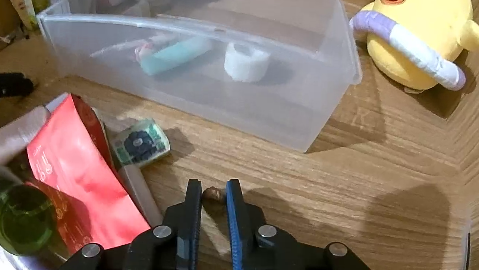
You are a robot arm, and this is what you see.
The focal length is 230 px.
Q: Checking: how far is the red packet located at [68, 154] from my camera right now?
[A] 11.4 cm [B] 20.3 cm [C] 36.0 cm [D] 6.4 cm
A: [A] 11.4 cm
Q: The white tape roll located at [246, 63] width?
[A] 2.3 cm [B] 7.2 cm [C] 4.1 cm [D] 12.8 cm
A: [A] 2.3 cm
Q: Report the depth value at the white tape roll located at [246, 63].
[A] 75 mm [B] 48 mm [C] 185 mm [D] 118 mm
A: [D] 118 mm
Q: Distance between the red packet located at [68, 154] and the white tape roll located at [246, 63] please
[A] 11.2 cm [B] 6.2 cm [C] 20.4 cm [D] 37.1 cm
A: [A] 11.2 cm
